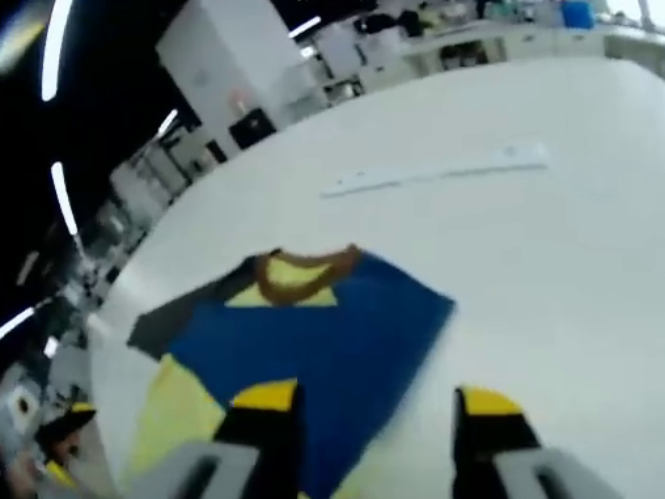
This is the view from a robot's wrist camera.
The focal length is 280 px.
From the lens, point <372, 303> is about 20 cm away.
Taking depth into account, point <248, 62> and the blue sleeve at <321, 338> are 284 cm apart.
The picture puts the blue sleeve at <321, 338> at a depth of 21 cm.
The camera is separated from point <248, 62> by 214 cm.
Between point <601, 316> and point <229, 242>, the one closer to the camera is point <601, 316>.
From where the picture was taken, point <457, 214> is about 23 cm away.
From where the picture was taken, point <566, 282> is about 13 cm away.
